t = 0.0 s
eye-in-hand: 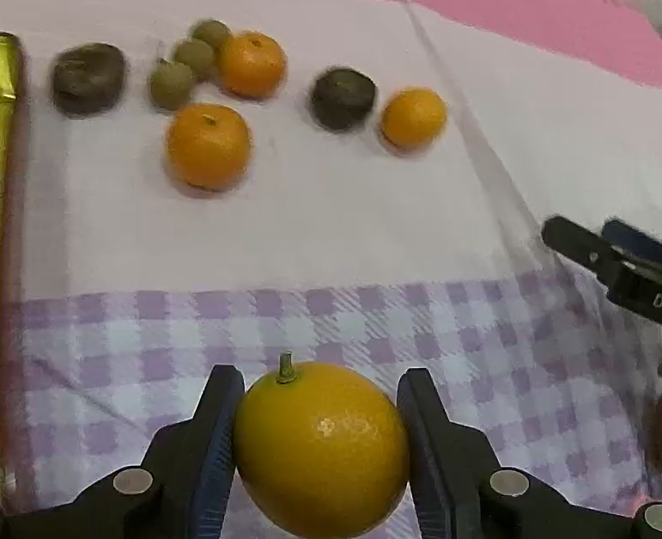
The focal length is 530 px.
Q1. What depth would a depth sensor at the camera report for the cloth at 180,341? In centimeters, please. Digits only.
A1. 21.0

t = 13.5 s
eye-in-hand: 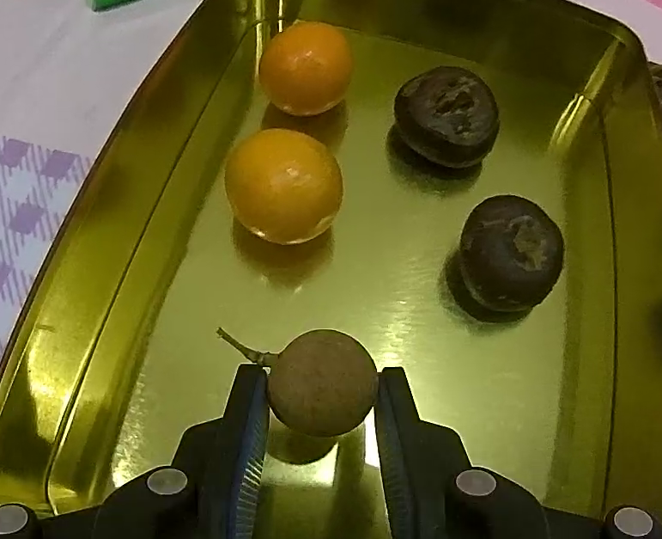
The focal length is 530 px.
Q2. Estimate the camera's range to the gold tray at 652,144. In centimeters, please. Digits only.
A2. 16.6

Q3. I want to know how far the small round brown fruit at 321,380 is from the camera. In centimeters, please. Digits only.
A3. 10.9

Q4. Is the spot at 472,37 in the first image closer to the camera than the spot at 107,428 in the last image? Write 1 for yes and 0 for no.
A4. 0

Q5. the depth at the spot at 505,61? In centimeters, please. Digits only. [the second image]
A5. 22.5

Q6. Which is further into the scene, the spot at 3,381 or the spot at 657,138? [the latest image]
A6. spot at 657,138

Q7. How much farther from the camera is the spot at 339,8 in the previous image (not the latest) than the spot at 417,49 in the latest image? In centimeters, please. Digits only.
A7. 12.6

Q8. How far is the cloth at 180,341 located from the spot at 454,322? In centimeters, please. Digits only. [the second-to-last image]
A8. 13.9

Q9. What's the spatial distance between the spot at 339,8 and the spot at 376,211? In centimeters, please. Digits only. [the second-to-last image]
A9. 17.8

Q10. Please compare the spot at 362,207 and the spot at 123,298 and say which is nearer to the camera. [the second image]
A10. spot at 123,298

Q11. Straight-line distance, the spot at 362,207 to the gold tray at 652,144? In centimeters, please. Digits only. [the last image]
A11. 11.3

